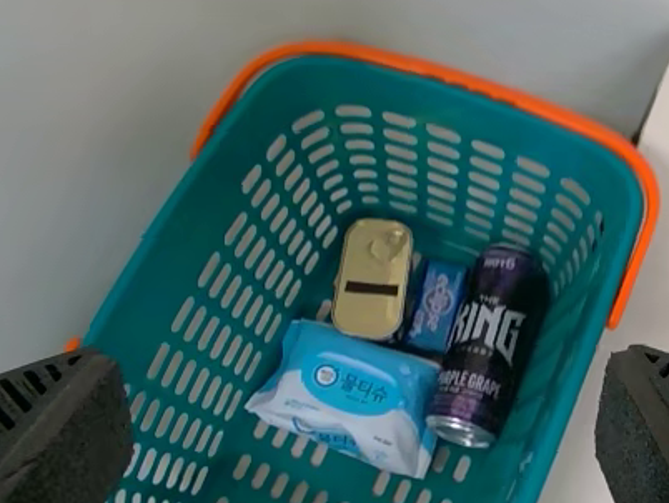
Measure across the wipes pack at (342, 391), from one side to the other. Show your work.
True size ≈ 12.0 cm
Opposite edges: (280, 368), (423, 421)
Size in the image = √((423 - 280)² + (421 - 368)²) = 153 px
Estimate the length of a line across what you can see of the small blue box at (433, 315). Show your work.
True size ≈ 7.9 cm
Opposite edges: (424, 350), (449, 263)
Size in the image = √((449 - 424)² + (350 - 263)²) = 91 px
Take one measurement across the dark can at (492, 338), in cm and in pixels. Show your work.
True size ≈ 16.0 cm
Opposite edges: (457, 444), (522, 249)
Size in the image = √((522 - 457)² + (444 - 249)²) = 206 px
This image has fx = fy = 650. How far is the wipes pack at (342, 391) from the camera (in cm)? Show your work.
Depth = focal length · true size / size in the image = 650 · 12.0 / 153 = 51.0 cm
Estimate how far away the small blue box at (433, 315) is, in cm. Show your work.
Depth = focal length · true size / size in the image = 650 · 7.9 / 91 = 56.4 cm
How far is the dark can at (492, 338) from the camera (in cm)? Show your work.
Depth = focal length · true size / size in the image = 650 · 16.0 / 206 = 50.5 cm
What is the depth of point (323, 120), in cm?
47.5
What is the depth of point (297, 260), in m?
0.531
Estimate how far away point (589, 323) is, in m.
0.342
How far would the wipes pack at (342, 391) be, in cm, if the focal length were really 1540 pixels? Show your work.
Depth = focal length · true size / size in the image = 1540 · 12.0 / 153 = 120.8 cm
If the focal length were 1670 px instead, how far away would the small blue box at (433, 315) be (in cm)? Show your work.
Depth = focal length · true size / size in the image = 1670 · 7.9 / 91 = 145.0 cm
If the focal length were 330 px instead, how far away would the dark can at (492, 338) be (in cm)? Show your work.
Depth = focal length · true size / size in the image = 330 · 16.0 / 206 = 25.6 cm
